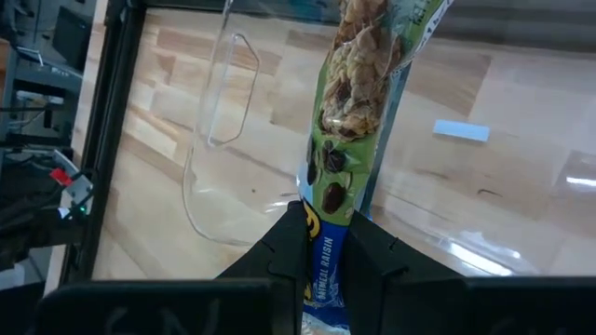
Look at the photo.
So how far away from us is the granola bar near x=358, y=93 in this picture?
7.6cm

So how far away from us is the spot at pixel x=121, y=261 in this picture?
45.3cm

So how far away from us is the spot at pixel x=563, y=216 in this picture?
16.6cm

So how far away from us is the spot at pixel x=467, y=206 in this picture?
19.3cm

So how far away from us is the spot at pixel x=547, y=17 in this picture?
16.2cm

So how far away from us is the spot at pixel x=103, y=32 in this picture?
51.0cm

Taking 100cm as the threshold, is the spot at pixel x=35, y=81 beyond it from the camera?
yes

